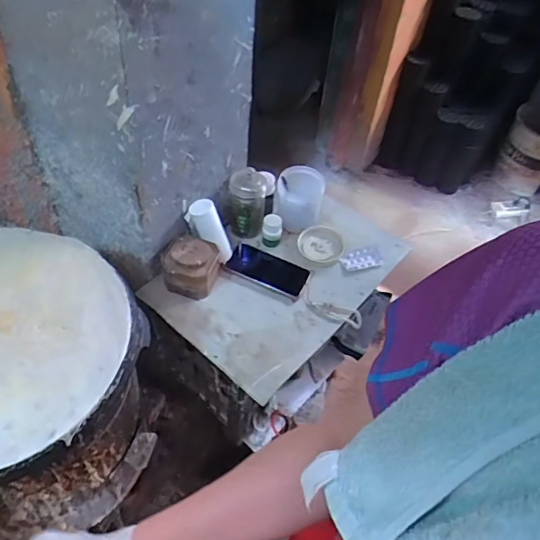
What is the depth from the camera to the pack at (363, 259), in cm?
108.3
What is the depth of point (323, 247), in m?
1.08
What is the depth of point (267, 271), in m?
1.05
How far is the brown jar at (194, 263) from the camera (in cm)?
99.8
